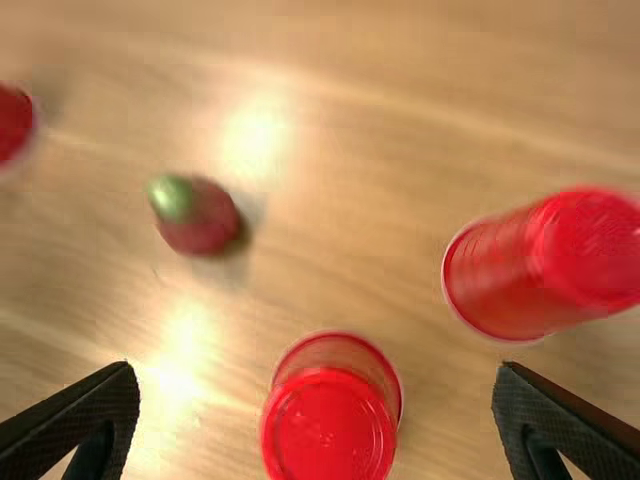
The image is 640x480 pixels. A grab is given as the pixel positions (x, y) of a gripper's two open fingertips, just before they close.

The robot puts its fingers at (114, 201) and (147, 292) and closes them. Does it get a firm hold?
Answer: No

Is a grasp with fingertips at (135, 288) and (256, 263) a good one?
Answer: No

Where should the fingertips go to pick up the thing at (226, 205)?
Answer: [[127, 224], [247, 194]]

